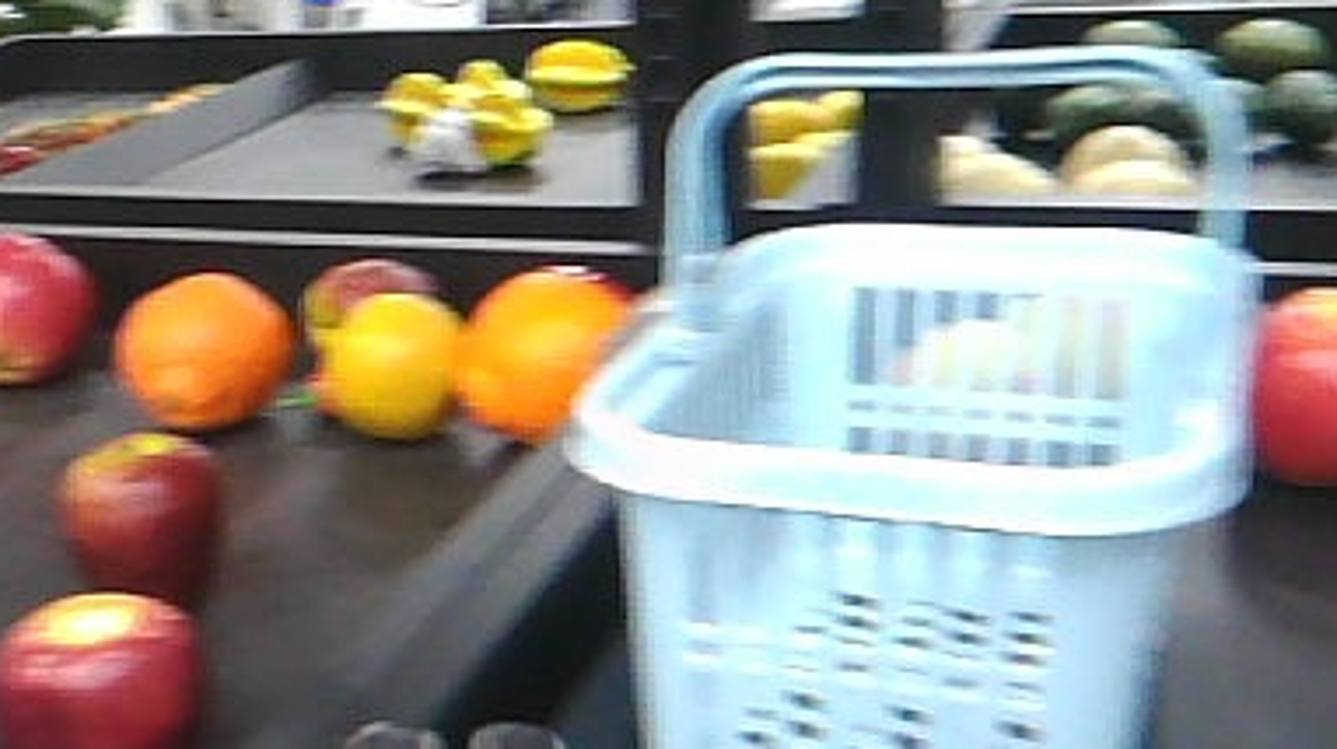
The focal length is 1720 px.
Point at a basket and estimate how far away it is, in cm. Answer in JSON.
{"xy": [873, 383], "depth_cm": 75.6}
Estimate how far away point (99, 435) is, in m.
1.025
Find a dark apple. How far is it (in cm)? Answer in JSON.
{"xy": [96, 680], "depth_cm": 60.7}
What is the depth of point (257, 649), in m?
0.751
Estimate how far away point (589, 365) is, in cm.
91.2
